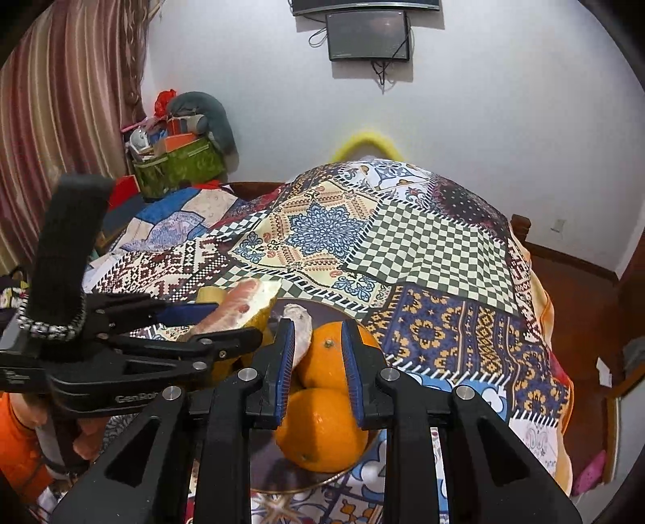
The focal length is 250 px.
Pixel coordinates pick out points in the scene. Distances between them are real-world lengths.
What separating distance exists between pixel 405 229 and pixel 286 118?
1.218 metres

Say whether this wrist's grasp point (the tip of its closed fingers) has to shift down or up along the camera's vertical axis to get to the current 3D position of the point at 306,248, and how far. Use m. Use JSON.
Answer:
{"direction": "up", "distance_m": 0.065}

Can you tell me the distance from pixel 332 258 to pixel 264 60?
4.584 feet

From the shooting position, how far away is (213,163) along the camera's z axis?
4.825 ft

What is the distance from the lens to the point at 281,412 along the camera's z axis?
0.067m

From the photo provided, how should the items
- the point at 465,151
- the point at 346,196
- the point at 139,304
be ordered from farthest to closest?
the point at 465,151
the point at 346,196
the point at 139,304

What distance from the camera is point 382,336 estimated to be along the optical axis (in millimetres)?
244

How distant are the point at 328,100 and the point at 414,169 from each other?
3.004 ft

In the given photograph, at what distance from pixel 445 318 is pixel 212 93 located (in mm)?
1790

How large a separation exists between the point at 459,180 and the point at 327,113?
806 mm

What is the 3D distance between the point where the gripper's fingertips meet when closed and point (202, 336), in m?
0.068

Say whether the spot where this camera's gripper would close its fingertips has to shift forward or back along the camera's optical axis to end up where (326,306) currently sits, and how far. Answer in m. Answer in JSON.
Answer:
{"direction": "forward", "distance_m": 0.120}

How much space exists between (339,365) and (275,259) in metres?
0.229

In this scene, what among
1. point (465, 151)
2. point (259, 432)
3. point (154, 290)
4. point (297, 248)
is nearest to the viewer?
point (259, 432)

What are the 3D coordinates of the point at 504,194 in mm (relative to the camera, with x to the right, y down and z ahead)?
(1052, -405, 1050)

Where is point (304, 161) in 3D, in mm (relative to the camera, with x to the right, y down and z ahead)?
(-65, -639, 1411)

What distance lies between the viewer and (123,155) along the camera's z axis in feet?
4.116

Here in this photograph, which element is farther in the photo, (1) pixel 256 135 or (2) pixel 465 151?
(1) pixel 256 135

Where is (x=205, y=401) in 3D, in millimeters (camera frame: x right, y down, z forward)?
(-35, 43, 66)

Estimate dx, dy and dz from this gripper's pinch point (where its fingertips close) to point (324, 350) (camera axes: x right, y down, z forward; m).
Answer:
(0.005, 0.024, 0.044)

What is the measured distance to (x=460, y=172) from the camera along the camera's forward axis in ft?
3.616

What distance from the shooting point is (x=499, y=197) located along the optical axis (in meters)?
1.078

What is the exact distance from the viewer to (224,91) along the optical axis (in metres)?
1.237

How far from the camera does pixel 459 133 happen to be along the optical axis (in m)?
0.971

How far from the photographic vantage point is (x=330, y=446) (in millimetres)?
117

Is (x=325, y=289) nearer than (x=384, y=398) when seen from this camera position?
No

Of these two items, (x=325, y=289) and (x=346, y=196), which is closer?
(x=325, y=289)
